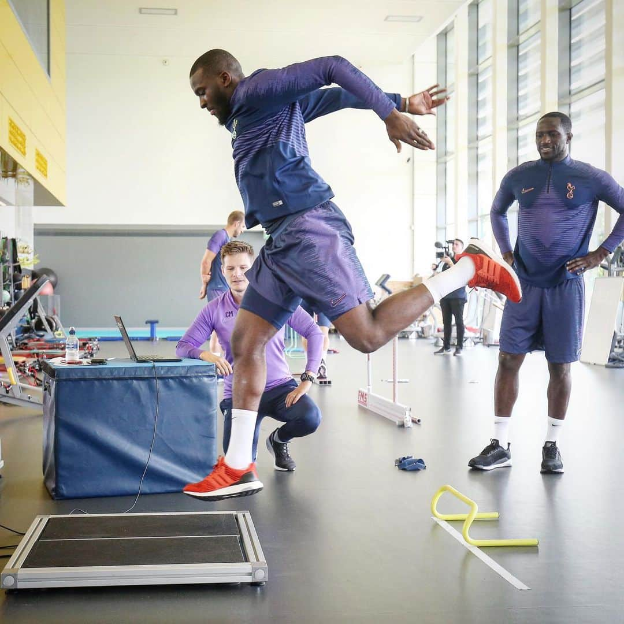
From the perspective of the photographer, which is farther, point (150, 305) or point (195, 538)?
point (150, 305)

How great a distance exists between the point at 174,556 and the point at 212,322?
60.8 inches

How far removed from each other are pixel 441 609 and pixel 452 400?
12.6 feet

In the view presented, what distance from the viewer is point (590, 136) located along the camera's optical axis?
9594 mm

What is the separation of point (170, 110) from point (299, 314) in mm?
13057

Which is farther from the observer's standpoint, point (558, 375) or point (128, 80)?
point (128, 80)

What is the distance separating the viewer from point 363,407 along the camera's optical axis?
5.25 meters

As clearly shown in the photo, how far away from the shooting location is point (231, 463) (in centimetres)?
218

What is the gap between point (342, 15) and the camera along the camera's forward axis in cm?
1290

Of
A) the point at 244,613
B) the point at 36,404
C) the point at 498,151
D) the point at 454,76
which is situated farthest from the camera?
the point at 454,76

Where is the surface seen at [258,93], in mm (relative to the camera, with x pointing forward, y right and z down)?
(2064, -155, -633)

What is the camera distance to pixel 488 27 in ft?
42.4

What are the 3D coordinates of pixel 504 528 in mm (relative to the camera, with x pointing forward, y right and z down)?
(2404, 648, 731)

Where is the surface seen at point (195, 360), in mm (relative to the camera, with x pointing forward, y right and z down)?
(2986, -487, 202)

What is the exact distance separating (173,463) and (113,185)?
1337cm

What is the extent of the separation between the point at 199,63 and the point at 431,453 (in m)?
2.31

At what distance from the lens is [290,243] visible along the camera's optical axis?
2.15 metres

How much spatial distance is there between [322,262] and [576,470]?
186 cm

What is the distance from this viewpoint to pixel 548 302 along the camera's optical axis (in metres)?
3.21

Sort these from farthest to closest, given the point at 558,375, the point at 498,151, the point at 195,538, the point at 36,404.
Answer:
the point at 498,151 → the point at 36,404 → the point at 558,375 → the point at 195,538

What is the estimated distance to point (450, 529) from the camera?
94.6 inches

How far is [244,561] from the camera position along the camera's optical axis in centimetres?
193
